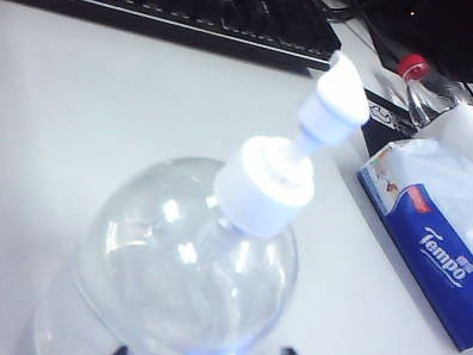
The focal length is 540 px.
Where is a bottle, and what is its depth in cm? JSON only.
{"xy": [181, 274], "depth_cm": 18.4}
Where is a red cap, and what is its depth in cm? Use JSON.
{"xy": [414, 60], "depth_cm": 61.1}
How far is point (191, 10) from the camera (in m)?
0.428
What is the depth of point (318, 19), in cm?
52.5
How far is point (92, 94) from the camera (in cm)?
34.9
